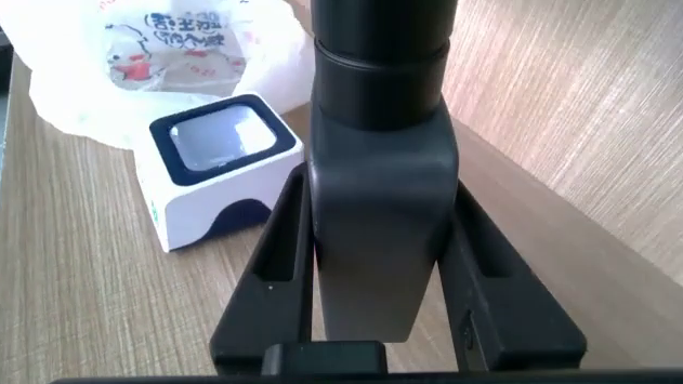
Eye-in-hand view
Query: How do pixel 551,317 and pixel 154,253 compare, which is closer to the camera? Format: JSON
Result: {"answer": "pixel 551,317"}
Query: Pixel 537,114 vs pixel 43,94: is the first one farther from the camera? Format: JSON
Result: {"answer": true}
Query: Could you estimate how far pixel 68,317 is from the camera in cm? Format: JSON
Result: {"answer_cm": 20.6}
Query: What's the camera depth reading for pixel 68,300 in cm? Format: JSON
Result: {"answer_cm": 21.4}
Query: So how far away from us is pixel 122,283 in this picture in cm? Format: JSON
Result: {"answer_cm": 22.6}
